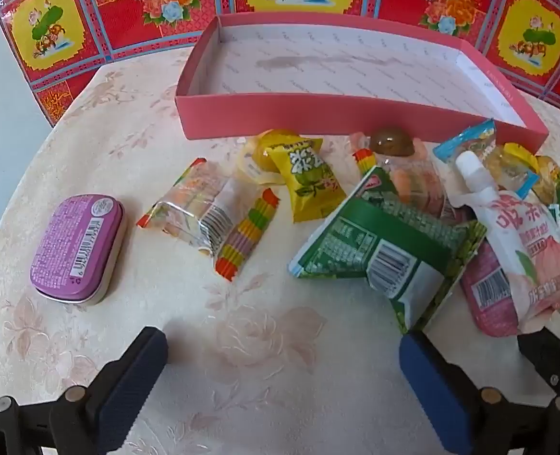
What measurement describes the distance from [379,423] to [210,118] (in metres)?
0.179

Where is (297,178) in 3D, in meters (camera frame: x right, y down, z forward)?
(0.008, -0.023, 0.134)

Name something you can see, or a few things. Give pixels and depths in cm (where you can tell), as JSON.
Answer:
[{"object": "purple tin", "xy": [77, 249], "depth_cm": 11.7}, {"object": "empty pink box", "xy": [342, 111], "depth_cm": 16.0}, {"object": "green pea packet", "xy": [383, 253], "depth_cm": 9.7}, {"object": "clear candy packet", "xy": [198, 210]}]

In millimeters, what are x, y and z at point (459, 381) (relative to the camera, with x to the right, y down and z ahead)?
(53, 44, 65)

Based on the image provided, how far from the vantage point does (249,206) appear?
0.440 feet

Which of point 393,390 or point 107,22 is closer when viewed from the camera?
point 393,390

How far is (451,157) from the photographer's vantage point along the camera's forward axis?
0.165 metres

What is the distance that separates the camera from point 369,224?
0.329ft

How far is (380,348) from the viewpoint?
11.0 cm

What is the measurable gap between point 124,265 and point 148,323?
34 millimetres

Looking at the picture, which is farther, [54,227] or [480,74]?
[480,74]

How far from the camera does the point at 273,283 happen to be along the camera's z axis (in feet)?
0.415

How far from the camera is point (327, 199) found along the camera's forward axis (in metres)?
0.140

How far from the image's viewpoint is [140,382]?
0.080m

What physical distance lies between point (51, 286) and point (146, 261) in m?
0.052

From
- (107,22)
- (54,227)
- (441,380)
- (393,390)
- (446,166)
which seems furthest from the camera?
(107,22)

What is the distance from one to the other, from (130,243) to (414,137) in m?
0.183

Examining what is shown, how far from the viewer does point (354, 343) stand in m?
0.112
